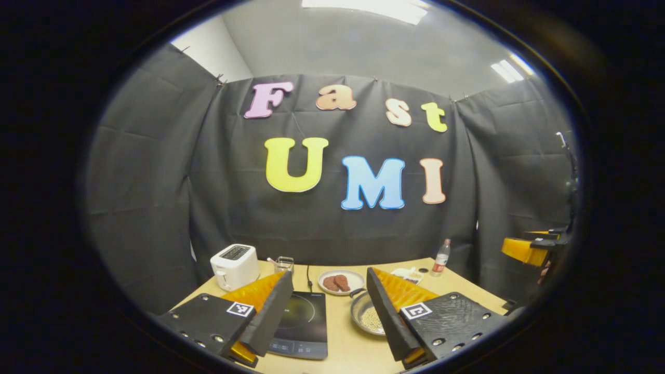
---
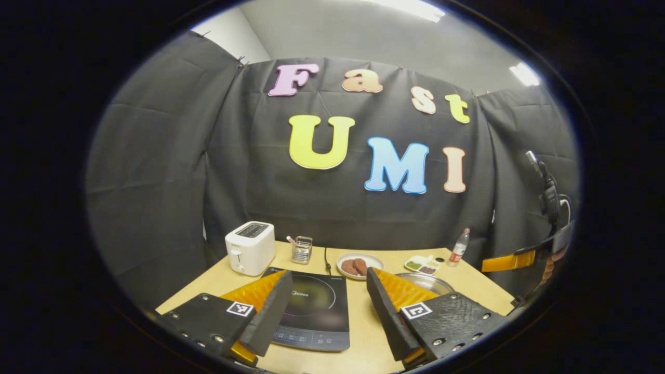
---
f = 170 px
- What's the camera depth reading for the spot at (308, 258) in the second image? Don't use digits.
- six hundred seventy-seven millimetres
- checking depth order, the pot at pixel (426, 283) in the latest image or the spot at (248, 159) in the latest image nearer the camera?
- the pot at pixel (426, 283) in the latest image
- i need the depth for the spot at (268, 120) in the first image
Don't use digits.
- eight hundred sixty-nine millimetres
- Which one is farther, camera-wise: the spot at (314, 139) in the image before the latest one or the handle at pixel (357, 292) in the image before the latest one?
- the spot at (314, 139) in the image before the latest one
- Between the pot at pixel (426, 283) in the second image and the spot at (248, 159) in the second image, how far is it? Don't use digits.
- one thousand one hundred ten millimetres
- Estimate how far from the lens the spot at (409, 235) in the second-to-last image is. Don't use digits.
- nine hundred thirty-four millimetres
